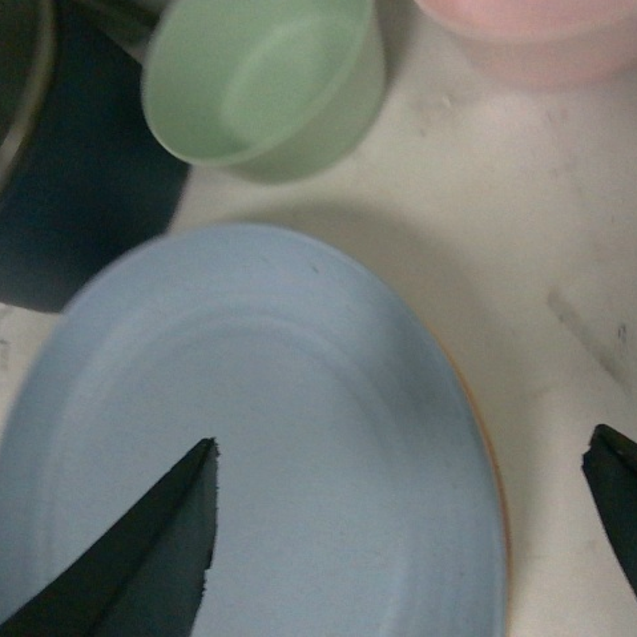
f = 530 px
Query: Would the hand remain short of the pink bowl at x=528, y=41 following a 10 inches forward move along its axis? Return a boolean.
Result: false
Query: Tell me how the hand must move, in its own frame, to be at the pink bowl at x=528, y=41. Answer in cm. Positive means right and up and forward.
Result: [5.6, 6.4, 12.2]
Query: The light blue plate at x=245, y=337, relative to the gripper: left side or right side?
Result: left
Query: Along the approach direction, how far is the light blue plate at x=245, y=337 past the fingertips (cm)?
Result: 12.6
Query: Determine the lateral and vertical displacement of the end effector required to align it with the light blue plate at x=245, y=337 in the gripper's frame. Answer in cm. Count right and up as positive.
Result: [-4.9, -5.4]
